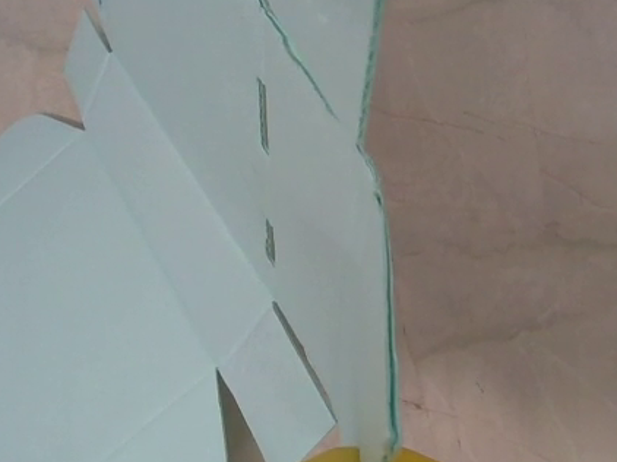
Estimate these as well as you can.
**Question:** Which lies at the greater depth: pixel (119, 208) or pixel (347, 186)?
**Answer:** Looks like pixel (119, 208).

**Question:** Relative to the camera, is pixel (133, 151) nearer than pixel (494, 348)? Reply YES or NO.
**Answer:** NO.

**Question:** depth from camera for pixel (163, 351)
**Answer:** 0.227 meters, roughly.

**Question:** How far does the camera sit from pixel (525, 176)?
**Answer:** I'd estimate 0.219 meters.

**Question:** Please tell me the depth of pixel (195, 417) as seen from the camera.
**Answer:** Around 0.212 meters.

